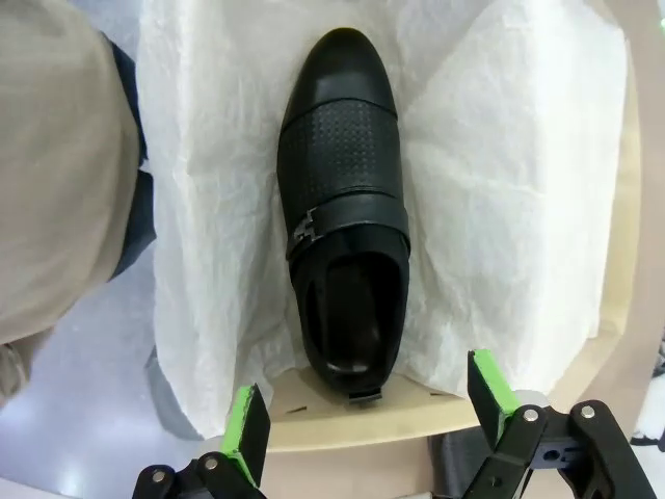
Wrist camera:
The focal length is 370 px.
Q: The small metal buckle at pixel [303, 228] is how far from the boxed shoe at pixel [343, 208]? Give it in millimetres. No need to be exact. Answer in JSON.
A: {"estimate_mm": 28}
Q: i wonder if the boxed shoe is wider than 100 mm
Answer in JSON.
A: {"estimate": false}
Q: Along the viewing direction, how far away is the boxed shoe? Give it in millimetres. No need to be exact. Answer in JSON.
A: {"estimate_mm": 220}
